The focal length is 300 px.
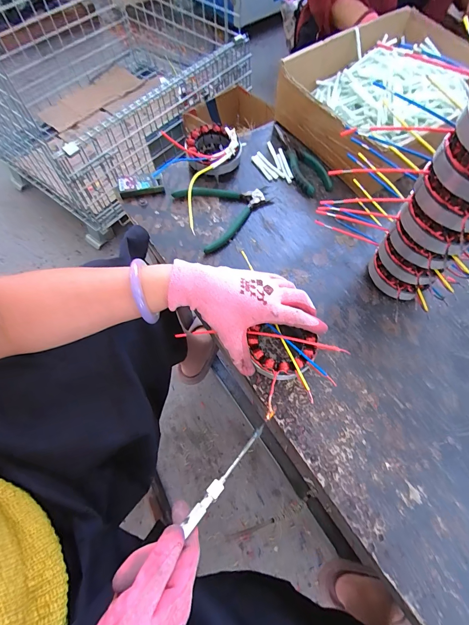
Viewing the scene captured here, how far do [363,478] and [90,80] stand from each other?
1.81 meters

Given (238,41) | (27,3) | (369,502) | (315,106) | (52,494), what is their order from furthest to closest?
(27,3) → (238,41) → (315,106) → (52,494) → (369,502)

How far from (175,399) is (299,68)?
81.1 centimetres

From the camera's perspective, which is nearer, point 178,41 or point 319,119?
point 319,119

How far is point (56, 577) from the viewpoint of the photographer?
30.5 cm

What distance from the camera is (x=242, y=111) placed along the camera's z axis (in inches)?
42.80

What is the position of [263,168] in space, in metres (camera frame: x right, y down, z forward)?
(0.050, -0.231, 0.504)

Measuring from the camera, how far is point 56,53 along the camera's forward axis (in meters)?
1.30

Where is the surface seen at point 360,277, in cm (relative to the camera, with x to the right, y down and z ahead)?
(18.4, -4.9, 43.2)

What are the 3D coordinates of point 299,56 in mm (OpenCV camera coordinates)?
(106, -400, 494)

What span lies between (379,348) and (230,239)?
10.10 inches

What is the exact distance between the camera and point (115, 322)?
0.34m

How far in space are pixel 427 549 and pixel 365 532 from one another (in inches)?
2.55

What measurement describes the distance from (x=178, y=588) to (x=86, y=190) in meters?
0.98

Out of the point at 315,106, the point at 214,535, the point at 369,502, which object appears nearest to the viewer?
the point at 369,502

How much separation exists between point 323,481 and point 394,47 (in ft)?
2.35

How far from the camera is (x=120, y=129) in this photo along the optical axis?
911 mm

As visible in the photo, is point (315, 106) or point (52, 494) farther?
point (315, 106)

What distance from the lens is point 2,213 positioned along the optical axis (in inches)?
48.79

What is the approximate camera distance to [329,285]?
0.42 meters

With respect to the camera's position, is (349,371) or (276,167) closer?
(349,371)

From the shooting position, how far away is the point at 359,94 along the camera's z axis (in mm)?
531

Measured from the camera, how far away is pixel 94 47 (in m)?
1.31
